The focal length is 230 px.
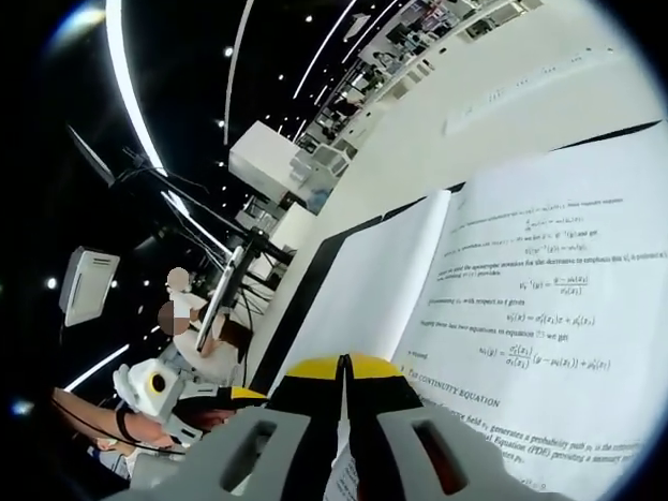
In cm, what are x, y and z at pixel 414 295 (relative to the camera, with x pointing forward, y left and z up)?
(12.2, -4.6, -2.6)

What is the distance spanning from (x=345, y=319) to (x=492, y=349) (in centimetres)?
13.2

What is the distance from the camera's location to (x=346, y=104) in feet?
13.486

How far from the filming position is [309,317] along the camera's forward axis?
264mm

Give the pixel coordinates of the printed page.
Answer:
(546, 296)

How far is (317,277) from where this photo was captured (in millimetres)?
324

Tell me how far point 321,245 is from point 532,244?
0.357 m

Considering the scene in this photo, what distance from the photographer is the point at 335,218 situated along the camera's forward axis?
44.0 centimetres

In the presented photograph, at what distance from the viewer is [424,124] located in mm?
312

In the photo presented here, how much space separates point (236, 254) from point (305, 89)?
555.2 centimetres

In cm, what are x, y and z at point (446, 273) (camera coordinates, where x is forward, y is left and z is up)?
(10.7, -5.9, -1.1)

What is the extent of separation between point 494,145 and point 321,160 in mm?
3356

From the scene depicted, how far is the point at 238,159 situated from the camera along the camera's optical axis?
4.068m

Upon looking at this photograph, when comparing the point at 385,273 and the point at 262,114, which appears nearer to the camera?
the point at 385,273

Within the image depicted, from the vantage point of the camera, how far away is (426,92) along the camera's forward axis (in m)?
0.436

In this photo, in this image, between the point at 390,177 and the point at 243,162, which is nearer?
the point at 390,177

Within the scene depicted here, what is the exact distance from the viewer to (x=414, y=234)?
160 mm

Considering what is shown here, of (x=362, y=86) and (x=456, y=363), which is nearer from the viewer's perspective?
(x=456, y=363)
